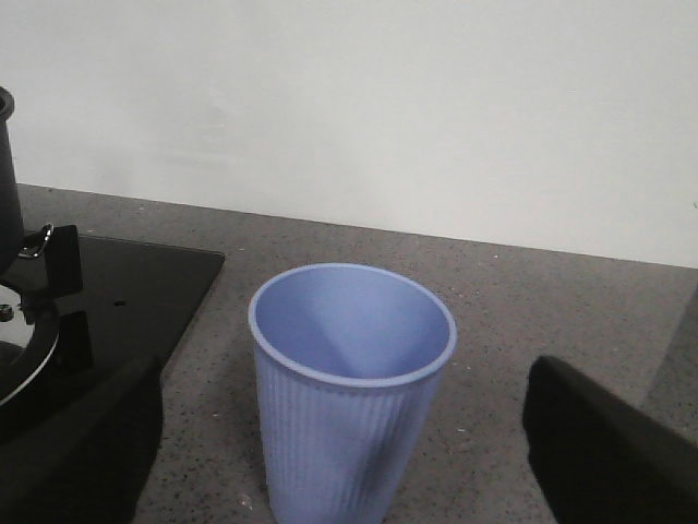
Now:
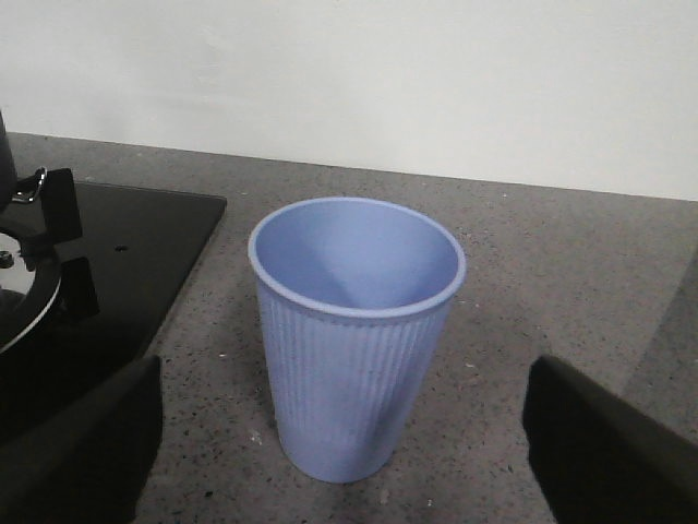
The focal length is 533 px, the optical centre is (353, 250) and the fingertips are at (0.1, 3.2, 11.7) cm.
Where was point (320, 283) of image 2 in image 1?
[315, 350]
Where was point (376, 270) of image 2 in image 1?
[370, 337]
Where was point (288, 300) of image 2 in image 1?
[285, 368]
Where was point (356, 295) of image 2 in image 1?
[350, 362]
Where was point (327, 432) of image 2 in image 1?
[318, 499]
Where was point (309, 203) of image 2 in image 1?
[307, 269]
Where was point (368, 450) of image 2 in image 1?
[358, 517]
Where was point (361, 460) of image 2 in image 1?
out of view
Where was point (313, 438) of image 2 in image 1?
[304, 505]
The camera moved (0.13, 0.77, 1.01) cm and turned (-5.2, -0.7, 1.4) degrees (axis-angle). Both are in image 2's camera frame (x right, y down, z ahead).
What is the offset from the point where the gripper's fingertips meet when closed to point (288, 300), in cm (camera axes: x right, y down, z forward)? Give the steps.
Match in image 1: (285, 368)
Lens distortion: small
With the camera's turn undone = (285, 368) rotated by (5.2, 0.7, -1.4) degrees = (295, 320)
Disparity in y = 320 − 300 = 20 px
Pixels from centre = 320 − 250 = 70 px
Depth = (focal length × move down − pixels from centre × move ahead) ÷ disparity = (533 × 0.77 − 70 × 1.01) ÷ 20 = (410.41 − 70.7) ÷ 20 = 339.71 ÷ 20 = 17.0 cm
Right of the camera = (x − centre x) × depth ÷ focal length = (288 − 353) × 17.0 ÷ 533 = -2.1 cm
Down from the camera = (y − centre y) × depth ÷ focal length = (300 − 250) × 17.0 ÷ 533 = 1.6 cm
Offset = (right, down, depth) − fingertips = (-2.1, 1.6, 17.0) − (0.1, 3.2, 11.7) = (-2.2, -1.6, 5.3) cm
Between the fingers? no
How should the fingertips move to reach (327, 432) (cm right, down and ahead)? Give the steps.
Match in image 1: (318, 499)
Lens distortion: small, but the point shifts too little to triangulate reliably
Depth by eye ≈ 21.4 cm
Right of the camera = (x − centre x) × depth ÷ focal length = (327 − 353) × 21.4 ÷ 533 = -1.0 cm
Down from the camera = (y − centre y) × depth ÷ focal length = (432 − 250) × 21.4 ÷ 533 = 7.3 cm
Offset = (right, down, depth) − fingertips = (-1.0, 7.3, 21.4) − (0.1, 3.2, 11.7) = (-1.1, 4.1, 9.7) cm
Between the fingers? no
